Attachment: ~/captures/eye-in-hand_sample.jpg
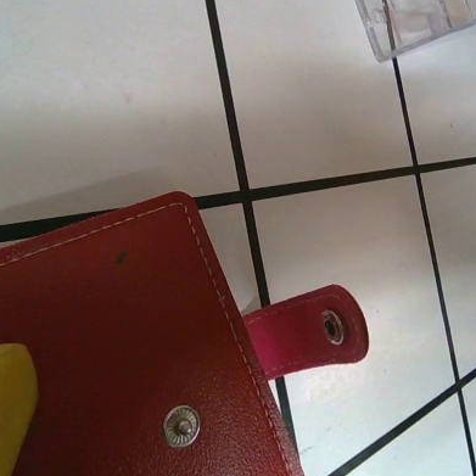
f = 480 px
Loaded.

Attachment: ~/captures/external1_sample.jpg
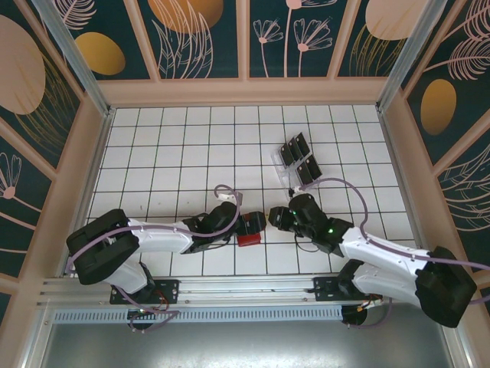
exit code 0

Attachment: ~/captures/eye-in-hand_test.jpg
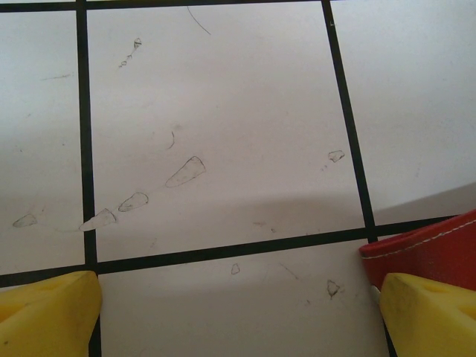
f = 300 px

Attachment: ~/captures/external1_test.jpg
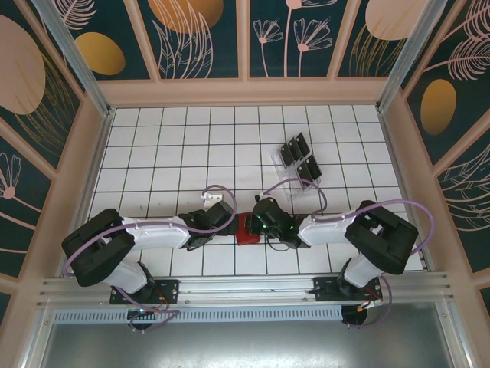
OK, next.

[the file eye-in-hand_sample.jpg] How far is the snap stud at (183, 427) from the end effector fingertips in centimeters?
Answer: 3.2 centimeters
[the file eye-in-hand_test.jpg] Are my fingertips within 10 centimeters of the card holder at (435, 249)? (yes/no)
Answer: yes
